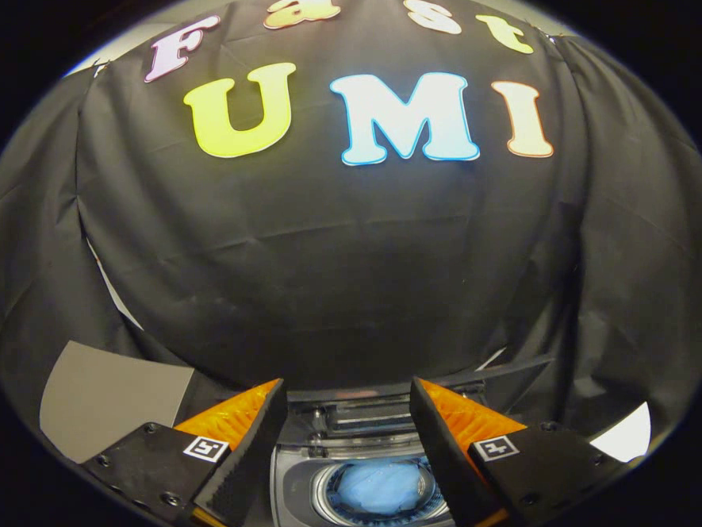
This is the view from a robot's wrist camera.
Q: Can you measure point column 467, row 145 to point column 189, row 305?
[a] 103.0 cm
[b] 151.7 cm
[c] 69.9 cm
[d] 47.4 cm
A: a
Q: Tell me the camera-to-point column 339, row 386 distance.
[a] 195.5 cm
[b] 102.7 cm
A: b
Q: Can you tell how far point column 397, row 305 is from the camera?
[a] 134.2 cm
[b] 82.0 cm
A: b
